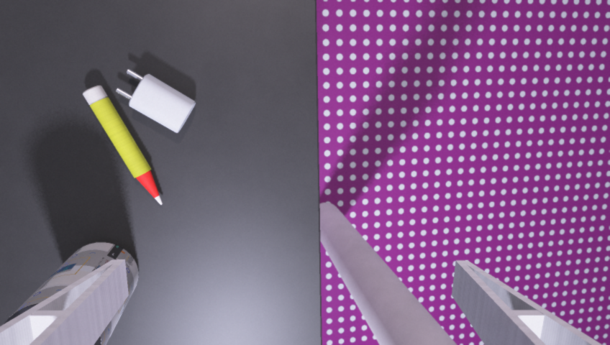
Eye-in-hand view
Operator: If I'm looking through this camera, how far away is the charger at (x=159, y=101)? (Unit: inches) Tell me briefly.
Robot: I'd estimate 13.6 inches.
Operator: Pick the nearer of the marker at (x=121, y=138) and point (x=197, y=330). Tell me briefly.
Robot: The marker at (x=121, y=138) is the nearer one.
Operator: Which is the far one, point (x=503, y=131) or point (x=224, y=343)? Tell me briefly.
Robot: Point (x=503, y=131), it's more distant.
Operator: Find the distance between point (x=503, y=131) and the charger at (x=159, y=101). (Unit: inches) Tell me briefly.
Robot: Estimated: 44.3 inches.
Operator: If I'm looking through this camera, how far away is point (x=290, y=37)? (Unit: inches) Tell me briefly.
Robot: Maybe 14.9 inches.
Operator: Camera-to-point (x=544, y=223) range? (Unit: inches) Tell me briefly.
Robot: Estimated at 50.9 inches.
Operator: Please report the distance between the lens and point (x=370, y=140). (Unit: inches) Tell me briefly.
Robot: Close to 44.9 inches.
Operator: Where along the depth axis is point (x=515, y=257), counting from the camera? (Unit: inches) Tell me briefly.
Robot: Around 51.2 inches.
